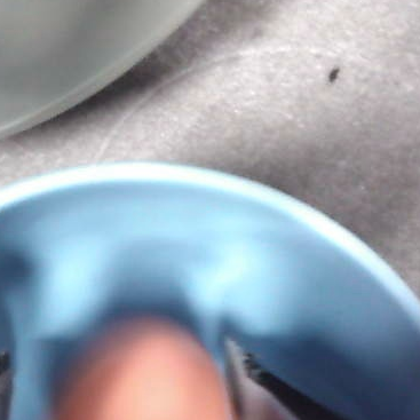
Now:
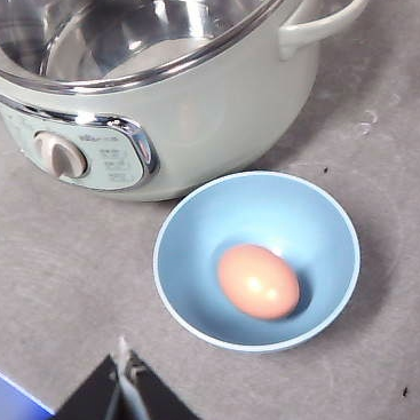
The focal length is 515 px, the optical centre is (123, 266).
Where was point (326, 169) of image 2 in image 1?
[336, 71]
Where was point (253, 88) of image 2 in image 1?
out of view
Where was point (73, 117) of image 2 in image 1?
out of view
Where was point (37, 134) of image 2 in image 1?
out of view
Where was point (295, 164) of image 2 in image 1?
[260, 51]
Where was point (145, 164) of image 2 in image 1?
out of view
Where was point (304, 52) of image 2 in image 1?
out of view
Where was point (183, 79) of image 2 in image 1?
out of view
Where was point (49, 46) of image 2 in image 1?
out of view
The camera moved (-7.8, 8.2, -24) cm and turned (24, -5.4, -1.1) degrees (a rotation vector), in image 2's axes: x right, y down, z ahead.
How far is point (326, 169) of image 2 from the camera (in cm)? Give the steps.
Match in image 1: (336, 71)
Lens distortion: small
With the camera's turn undone = (336, 71) rotated by (-24, 5.4, 1.1) degrees = (381, 297)
Parallax in y = 297 − 169 = 128 px
Pixels from centre = 297 − 266 = 31 px
Depth = (focal length × move down − pixels from centre × move ahead) ÷ parallax = (515 × 8.2 − 31 × (-24)) ÷ 128 = (4223 − (-744)) ÷ 128 = 4967 ÷ 128 = 38.8 cm
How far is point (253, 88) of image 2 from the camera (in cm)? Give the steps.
Match in image 1: out of view, so can't triangulate
Depth ≈ 31.8 cm
